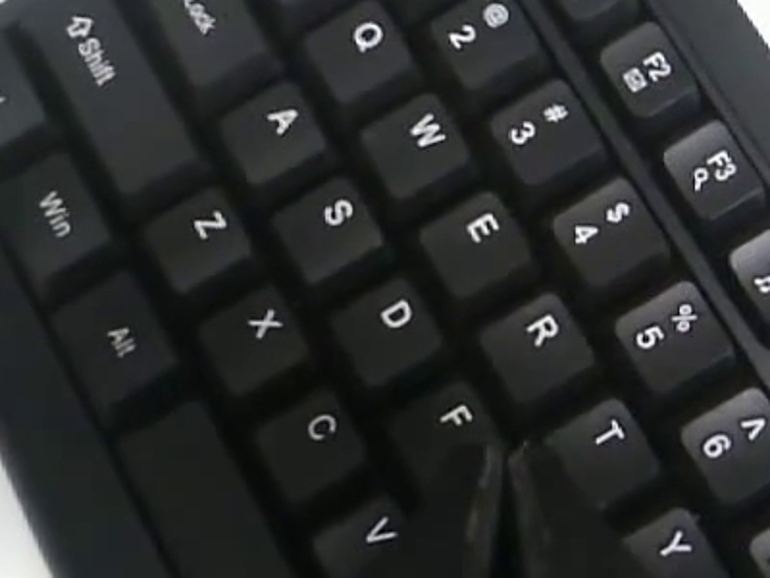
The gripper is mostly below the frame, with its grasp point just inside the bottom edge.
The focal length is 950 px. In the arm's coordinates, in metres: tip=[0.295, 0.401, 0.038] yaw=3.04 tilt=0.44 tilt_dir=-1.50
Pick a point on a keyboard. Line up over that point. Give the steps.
Keyboard: pixel (345, 178)
Spot straight below the gripper: (512, 532)
Error right in the image ≈ -0.029 m
Error up in the image ≈ 0.055 m
Image right, in the arm's axes = (cos(yaw), sin(yaw)) = (cos(3.04), sin(3.04)) = (-0.995, 0.101)
Image up, in the arm's axes = (-sin(yaw), cos(yaw)) = (-0.101, -0.995)
Move = error right × image right + error up × image up = -0.029 × (-0.995, 0.101) + 0.055 × (-0.101, -0.995) = (0.023, -0.058) m
Target = tip + move = (0.295, 0.401) + (0.023, -0.058) = (0.318, 0.343) m
Length of the move = √(0.023² + (-0.058)²) = 0.062 m
Lined up before the move (within 0.02 m)? 0.062 ≥ 0.02, so no
